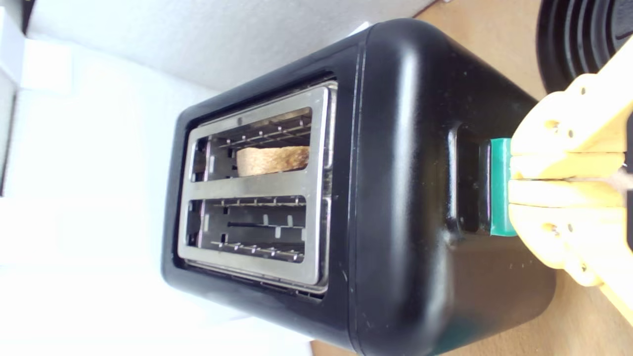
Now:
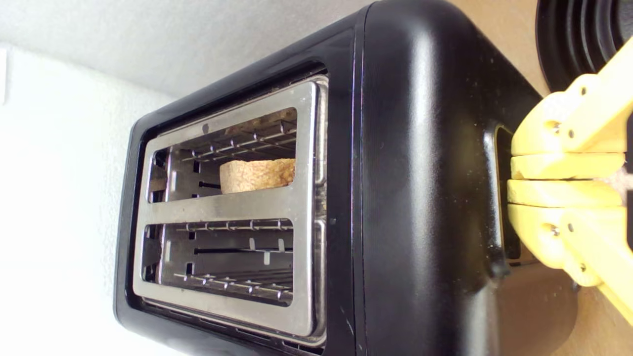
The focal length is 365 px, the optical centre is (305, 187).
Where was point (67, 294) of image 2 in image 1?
[122, 257]
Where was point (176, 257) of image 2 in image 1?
[213, 228]
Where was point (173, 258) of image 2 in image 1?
[210, 229]
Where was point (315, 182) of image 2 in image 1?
[325, 167]
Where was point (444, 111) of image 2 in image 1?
[419, 114]
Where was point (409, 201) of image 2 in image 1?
[390, 183]
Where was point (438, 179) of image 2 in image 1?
[412, 167]
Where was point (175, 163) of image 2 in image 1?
[213, 149]
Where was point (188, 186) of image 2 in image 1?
[223, 169]
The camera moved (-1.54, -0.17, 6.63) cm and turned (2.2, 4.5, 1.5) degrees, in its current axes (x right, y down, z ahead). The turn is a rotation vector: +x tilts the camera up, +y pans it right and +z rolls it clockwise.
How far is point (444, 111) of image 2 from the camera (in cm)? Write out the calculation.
In image 1: (419, 114)
Lens distortion: small
With the camera's turn undone = (419, 114) rotated by (-2.2, -4.5, -1.5) degrees = (386, 127)
Disparity in x = 386 - 444 = -58 px
Pixels from centre = 386 - 305 = 81 px
Depth = (focal length * move right - pixels from centre * move ahead) / disparity = (365 * (-1.54) - 81 * 6.63) / (-58) = (-562.1 - 537.03) / (-58) = -1099.13 / (-58) = 19.0 cm
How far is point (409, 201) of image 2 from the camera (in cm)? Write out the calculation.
In image 1: (390, 183)
Lens distortion: small
With the camera's turn undone = (390, 183) rotated by (-2.2, -4.5, -1.5) degrees = (360, 195)
Disparity in x = 360 - 409 = -49 px
Pixels from centre = 360 - 305 = 55 px
Depth = (focal length * move right - pixels from centre * move ahead) / disparity = (365 * (-1.54) - 55 * 6.63) / (-49) = (-562.1 - 364.65) / (-49) = -926.75 / (-49) = 18.9 cm
